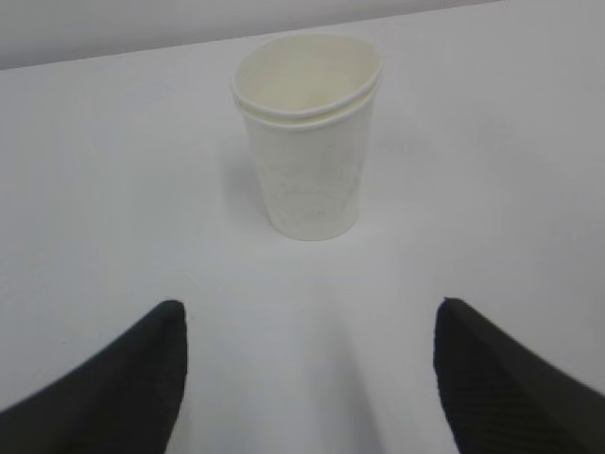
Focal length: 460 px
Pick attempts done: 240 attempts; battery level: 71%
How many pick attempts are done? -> 240 pick attempts are done.
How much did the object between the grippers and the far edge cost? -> Can't tell from a photo.
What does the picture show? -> It shows a white cup on a pale surface, with two dark gripper fingers in the foreground.
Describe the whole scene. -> A plain white cup, wider at the top than at the bottom, stands on a smooth, pale surface. Two dark, blurry gripper fingers reach in from the bottom corners. Nothing else is on the surface in view.
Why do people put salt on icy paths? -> Salt lowers the freezing point of water, which helps the ice melt.
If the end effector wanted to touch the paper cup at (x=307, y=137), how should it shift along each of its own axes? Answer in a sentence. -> For the tool tip to get to the paper cup at (x=307, y=137), move it 0.001m to the left, 0.032m up and 0.091m forward.
